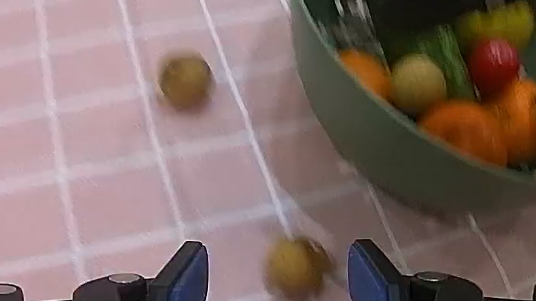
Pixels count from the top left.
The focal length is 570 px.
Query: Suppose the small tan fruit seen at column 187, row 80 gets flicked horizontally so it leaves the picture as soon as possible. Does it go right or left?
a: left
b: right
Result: a: left
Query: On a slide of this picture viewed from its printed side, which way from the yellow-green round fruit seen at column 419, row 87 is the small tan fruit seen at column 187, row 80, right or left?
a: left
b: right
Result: a: left
